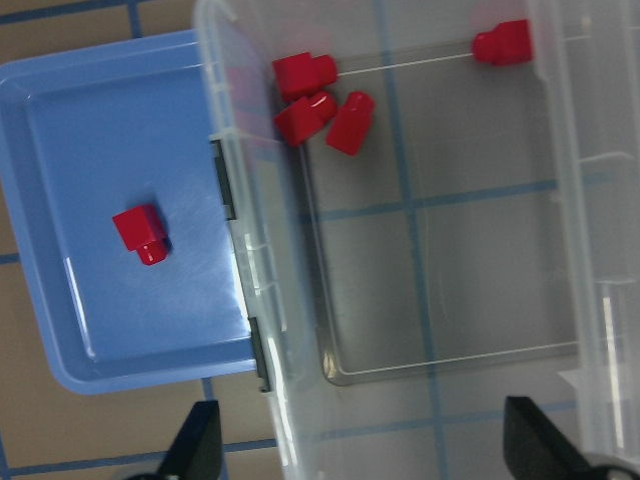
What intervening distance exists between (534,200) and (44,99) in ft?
1.64

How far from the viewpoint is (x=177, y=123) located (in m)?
0.47

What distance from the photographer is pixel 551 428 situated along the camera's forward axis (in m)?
0.12

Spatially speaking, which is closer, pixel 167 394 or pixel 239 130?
pixel 239 130

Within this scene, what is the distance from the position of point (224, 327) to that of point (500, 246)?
0.30 m

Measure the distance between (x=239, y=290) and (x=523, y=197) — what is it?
12.01 inches

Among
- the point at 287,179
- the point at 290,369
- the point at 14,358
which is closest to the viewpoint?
the point at 290,369

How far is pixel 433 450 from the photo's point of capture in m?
0.50

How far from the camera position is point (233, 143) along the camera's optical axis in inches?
11.93

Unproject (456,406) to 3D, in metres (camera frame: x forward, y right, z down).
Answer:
(0.494, 0.145, 0.177)

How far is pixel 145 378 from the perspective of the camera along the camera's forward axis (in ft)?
1.56

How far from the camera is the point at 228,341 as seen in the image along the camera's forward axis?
19.34 inches

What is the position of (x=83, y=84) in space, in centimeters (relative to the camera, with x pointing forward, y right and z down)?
(45.7, -23.1, -15.2)

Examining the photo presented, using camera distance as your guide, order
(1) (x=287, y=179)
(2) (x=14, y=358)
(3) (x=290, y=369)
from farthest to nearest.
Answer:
(2) (x=14, y=358) → (1) (x=287, y=179) → (3) (x=290, y=369)

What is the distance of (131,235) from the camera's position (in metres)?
0.45

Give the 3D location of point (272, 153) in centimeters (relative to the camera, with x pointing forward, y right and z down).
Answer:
(39.1, -4.0, -7.3)

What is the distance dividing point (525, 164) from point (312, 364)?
0.950 ft

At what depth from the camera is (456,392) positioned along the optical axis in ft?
1.61

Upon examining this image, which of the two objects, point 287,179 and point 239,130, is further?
point 287,179

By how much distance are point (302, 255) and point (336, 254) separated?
0.03 m

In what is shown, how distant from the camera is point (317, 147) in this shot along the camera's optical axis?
463 mm

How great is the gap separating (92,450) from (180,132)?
35.7cm
